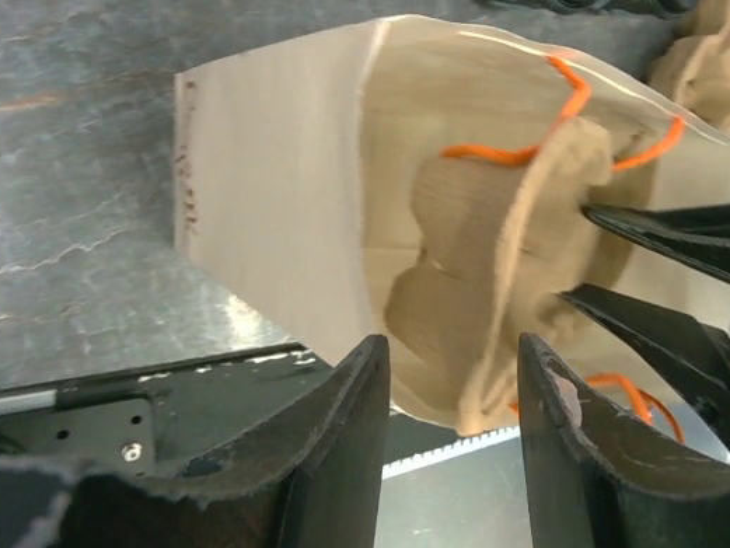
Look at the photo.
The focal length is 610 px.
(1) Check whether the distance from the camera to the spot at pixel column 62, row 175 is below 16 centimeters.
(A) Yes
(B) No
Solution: B
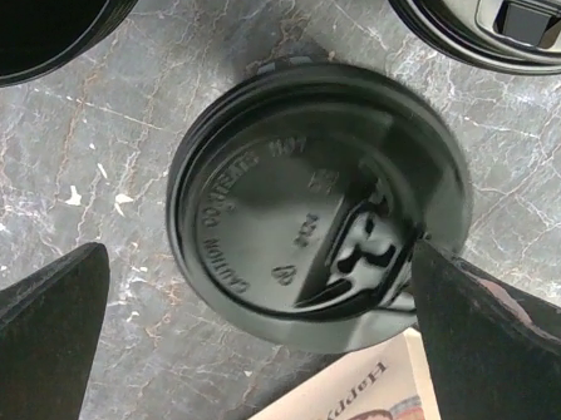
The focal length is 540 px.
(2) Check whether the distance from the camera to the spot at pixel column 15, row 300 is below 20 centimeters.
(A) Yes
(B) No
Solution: A
